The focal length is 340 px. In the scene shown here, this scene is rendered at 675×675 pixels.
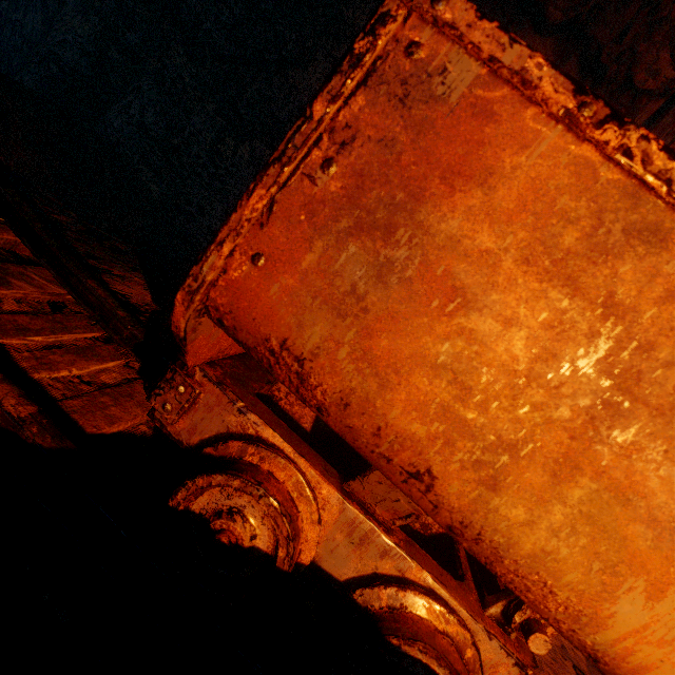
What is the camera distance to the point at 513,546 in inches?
24.7

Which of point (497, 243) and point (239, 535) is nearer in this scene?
point (497, 243)

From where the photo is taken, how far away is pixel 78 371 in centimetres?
135

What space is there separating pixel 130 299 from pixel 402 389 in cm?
194

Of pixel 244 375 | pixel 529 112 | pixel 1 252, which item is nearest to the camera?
pixel 529 112

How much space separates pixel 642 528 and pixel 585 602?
0.56ft

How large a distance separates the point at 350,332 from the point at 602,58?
3746mm

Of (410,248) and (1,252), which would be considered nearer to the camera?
(410,248)

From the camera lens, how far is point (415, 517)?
86cm

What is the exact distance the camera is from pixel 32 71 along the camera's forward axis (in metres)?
3.39

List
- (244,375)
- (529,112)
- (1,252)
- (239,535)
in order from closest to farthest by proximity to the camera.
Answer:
1. (529,112)
2. (239,535)
3. (244,375)
4. (1,252)

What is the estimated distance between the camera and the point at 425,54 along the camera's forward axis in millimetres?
581

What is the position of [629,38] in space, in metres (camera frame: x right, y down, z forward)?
(2.21, -2.27, 2.56)

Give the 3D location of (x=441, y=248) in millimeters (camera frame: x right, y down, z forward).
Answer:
(185, -159, 601)

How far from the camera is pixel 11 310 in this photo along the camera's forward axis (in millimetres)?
1393

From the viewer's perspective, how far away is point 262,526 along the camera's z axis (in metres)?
0.86

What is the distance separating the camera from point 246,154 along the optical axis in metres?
3.74

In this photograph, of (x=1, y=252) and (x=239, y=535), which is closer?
(x=239, y=535)

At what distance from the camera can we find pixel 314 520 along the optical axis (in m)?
0.90

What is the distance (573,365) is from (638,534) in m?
0.31

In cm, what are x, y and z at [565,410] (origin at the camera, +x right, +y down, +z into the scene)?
(40, 13, 59)

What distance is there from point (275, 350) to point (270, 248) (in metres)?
0.20

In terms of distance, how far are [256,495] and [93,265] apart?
1.98m
